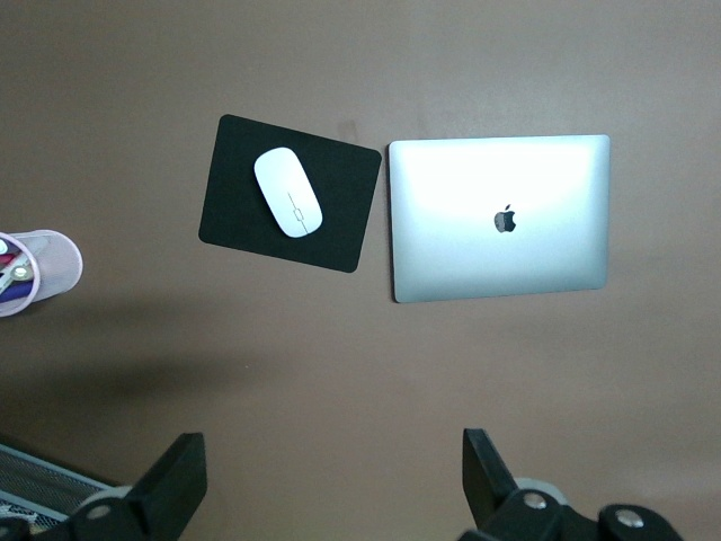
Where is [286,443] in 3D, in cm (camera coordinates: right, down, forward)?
(-10.8, 23.4, 60.6)

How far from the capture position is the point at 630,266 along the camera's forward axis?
0.62 meters

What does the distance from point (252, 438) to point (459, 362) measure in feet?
1.00

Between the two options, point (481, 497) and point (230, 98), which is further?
point (230, 98)

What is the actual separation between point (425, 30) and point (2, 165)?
0.54 m

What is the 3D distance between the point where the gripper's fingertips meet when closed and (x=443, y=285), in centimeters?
44.1

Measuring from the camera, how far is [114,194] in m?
0.54

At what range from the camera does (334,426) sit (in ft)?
2.00

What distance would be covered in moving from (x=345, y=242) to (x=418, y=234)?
0.10 metres

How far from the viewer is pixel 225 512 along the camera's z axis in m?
0.61

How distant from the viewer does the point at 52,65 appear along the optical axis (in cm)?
51.0

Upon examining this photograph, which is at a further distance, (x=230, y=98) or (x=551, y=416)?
(x=551, y=416)

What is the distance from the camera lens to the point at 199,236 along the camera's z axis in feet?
1.82

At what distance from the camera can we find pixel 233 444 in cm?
59.9

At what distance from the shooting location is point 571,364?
63.2cm

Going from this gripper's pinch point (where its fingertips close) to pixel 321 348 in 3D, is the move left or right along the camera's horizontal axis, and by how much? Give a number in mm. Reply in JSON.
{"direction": "left", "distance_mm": 47}

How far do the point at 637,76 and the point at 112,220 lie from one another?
0.71 meters

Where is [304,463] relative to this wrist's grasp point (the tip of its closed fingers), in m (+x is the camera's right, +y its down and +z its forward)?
(-0.073, 0.203, 0.449)

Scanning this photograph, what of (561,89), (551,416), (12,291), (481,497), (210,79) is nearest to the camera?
(481,497)

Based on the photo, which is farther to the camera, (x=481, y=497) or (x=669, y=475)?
(x=669, y=475)

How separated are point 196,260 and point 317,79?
275 mm

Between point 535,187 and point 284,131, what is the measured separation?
336 mm

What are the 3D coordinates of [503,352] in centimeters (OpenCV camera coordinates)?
(19.7, 10.9, 61.8)

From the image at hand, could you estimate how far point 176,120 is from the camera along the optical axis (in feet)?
1.74

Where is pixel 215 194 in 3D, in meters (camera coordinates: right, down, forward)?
(-0.187, -0.102, 0.549)

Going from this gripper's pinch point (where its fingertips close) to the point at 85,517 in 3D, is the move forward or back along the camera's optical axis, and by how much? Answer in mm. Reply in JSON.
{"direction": "back", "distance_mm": 63}

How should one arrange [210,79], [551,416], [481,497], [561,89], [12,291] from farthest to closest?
[551,416], [561,89], [210,79], [12,291], [481,497]
